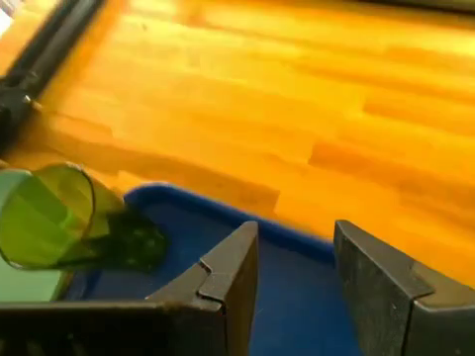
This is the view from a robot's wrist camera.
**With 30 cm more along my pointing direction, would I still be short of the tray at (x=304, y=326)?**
No

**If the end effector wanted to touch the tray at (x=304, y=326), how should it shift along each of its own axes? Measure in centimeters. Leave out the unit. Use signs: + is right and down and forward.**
(2.7, 21.4, 17.0)

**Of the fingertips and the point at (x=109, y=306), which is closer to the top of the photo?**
The fingertips

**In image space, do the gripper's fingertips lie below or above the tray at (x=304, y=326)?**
Above

